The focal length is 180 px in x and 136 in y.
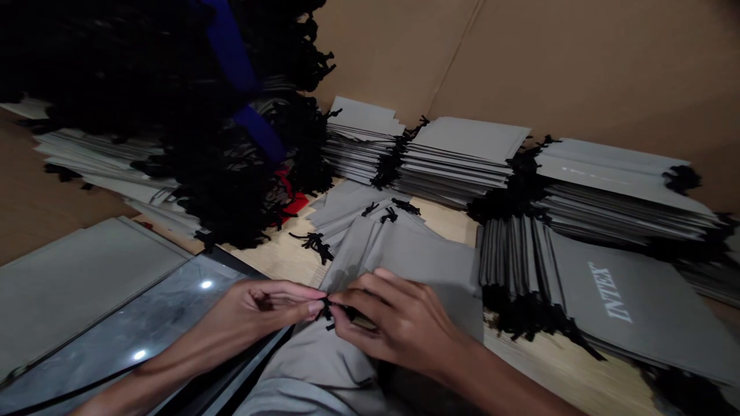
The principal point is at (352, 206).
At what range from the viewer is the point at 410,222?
0.338 m

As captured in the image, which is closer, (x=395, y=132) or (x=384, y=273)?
(x=384, y=273)

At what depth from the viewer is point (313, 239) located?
0.973 ft

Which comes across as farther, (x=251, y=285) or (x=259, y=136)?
(x=259, y=136)

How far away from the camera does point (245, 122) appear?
0.658 ft

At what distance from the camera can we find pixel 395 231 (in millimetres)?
309

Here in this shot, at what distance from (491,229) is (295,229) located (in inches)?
13.91

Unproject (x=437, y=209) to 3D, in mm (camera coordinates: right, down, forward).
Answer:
(184, 10, 394)

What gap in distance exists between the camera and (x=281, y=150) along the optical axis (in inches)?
10.43

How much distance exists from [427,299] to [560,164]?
1.259ft

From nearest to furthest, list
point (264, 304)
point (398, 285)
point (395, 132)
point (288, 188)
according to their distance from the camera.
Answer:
point (398, 285), point (264, 304), point (288, 188), point (395, 132)

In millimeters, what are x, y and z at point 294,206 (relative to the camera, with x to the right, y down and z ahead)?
(-116, 2, 362)

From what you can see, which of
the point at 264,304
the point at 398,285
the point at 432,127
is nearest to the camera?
the point at 398,285

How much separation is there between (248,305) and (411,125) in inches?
24.34

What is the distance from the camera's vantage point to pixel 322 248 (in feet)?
0.929

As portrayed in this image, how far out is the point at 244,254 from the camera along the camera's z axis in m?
0.287

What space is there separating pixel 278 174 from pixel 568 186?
44.2cm

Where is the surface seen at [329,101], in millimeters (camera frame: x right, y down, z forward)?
(-70, -422, 549)

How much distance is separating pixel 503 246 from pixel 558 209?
0.130 m

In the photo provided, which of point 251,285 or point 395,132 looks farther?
point 395,132

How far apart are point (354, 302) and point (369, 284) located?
2.6 centimetres

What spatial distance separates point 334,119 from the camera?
46.6cm

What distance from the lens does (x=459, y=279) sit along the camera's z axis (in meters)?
0.262
